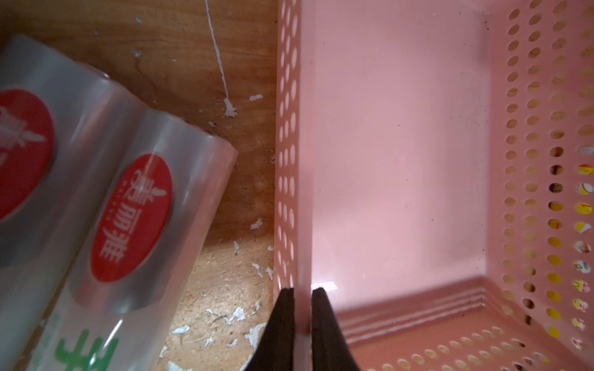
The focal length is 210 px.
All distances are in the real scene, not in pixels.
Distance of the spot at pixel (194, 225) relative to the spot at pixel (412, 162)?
The distance is about 18.1 centimetres.
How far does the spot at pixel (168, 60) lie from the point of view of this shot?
About 12.9 centimetres from the camera.
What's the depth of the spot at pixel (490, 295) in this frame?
Somewhere near 21.4 centimetres.
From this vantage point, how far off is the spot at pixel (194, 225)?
9.9 centimetres or so.
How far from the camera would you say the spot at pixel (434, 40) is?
About 18.8 centimetres.
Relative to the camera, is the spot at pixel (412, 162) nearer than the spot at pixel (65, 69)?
no
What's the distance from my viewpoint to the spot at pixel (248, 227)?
14.7 centimetres.
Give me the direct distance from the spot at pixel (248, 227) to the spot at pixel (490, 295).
Straight line: 25.6 centimetres.
